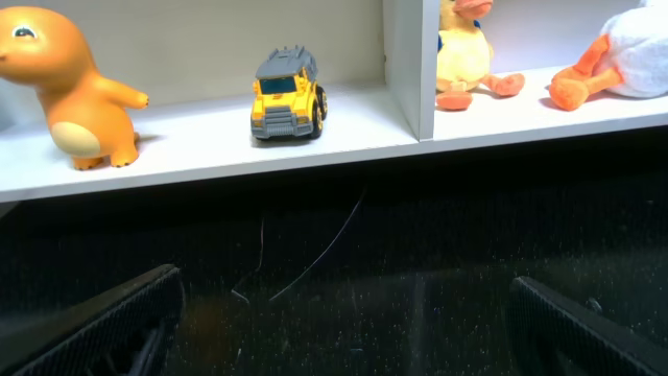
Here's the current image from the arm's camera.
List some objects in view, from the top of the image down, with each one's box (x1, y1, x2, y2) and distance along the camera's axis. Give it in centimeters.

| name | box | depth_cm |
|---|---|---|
| yellow plush duck | [436, 0, 525, 111] | 33.1 |
| white plush toy | [550, 0, 668, 111] | 28.5 |
| orange dinosaur figurine | [0, 6, 149, 170] | 29.5 |
| yellow toy truck | [250, 46, 328, 140] | 30.5 |

